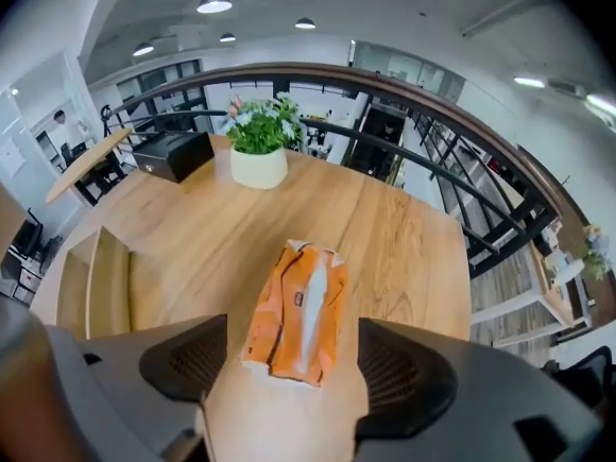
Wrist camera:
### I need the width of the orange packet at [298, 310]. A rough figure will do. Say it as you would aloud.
Ninety-two millimetres.

